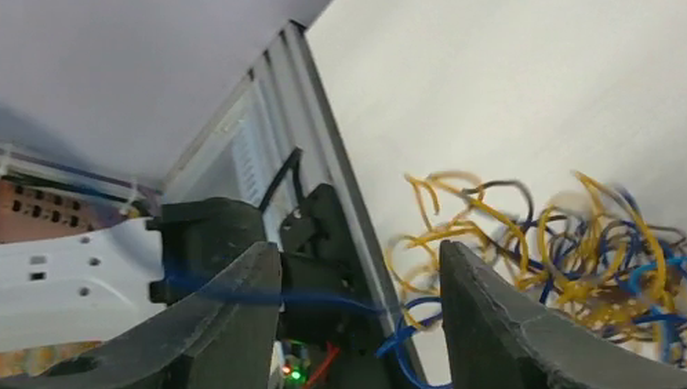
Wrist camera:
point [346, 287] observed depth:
43.7 centimetres
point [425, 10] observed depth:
46.9 centimetres
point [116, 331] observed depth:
35.0 centimetres
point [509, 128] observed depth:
38.1 centimetres
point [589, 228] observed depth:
32.4 centimetres
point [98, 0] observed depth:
55.8 centimetres
